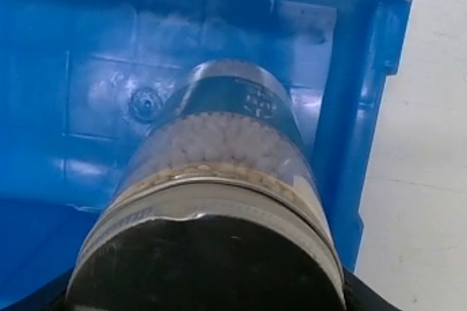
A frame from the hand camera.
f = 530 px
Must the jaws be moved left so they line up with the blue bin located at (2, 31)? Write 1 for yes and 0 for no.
1
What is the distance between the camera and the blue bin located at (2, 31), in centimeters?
27.2
